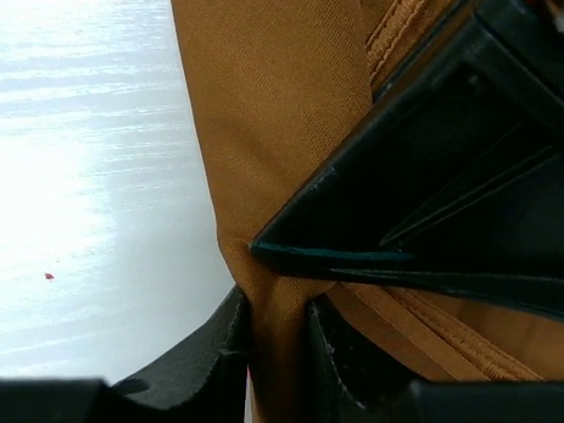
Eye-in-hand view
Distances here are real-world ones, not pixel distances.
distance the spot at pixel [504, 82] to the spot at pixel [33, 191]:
120 mm
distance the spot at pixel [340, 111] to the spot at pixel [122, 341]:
96 mm
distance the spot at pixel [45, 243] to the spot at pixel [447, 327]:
119 mm
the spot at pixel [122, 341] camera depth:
147 mm
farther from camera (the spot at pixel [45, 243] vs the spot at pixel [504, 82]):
The spot at pixel [45, 243]
